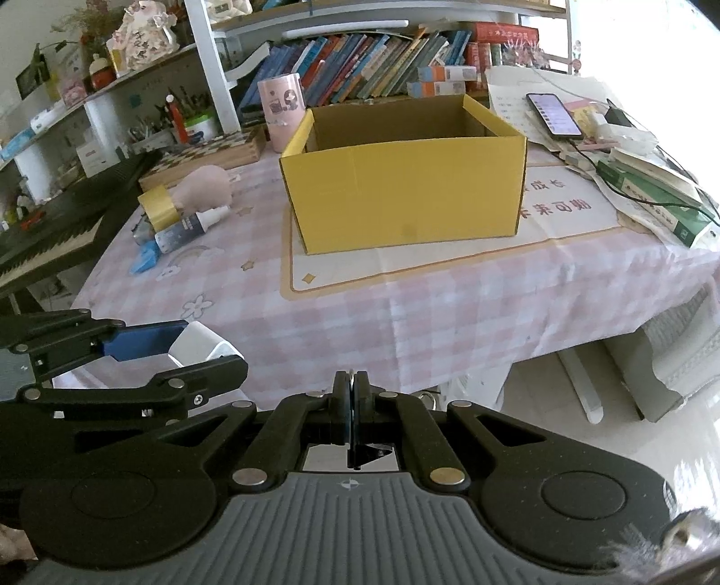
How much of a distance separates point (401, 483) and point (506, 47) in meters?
1.021

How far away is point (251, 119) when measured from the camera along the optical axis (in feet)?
2.408

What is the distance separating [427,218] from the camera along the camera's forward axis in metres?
0.331

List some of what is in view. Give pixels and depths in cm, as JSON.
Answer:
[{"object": "bookshelf", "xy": [360, 63], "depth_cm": 69.7}]

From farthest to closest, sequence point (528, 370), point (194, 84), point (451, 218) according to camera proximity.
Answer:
point (528, 370)
point (194, 84)
point (451, 218)

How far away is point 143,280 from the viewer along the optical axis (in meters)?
0.400

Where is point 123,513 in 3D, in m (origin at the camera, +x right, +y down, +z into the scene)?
(-0.038, 0.036, 0.038)

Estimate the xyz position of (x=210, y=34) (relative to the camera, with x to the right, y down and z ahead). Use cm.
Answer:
(-30.6, -59.3, 53.4)

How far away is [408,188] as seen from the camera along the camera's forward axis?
12.13 inches

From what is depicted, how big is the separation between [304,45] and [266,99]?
0.250 meters

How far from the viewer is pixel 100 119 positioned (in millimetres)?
680

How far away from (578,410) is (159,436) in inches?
46.02

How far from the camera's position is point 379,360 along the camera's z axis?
369 mm

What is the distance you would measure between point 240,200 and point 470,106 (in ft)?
1.253

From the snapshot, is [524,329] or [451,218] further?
[524,329]

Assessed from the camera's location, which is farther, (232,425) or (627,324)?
(627,324)

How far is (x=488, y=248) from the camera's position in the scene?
0.334m

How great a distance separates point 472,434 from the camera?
0.225ft
